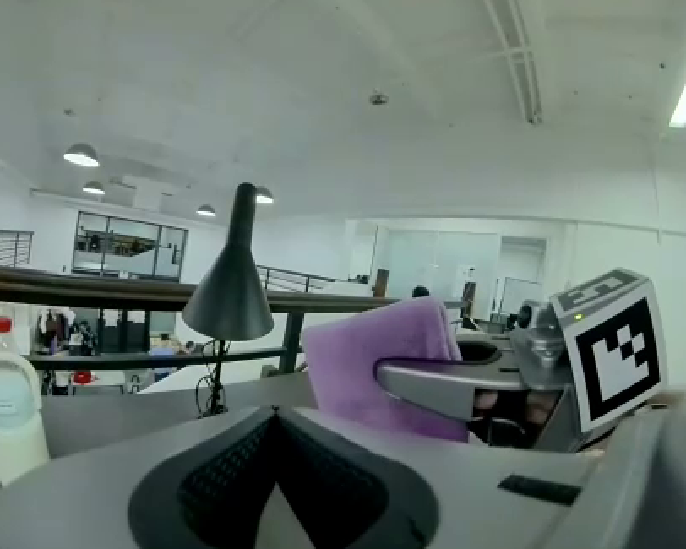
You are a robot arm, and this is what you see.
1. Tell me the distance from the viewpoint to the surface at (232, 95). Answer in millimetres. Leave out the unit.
2961
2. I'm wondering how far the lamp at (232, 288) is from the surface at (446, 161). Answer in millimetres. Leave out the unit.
4074
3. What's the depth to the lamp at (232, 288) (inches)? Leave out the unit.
13.8
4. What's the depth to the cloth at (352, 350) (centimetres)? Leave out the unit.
21.4
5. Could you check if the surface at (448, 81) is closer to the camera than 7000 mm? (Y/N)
Y
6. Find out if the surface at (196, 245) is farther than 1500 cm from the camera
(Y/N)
N
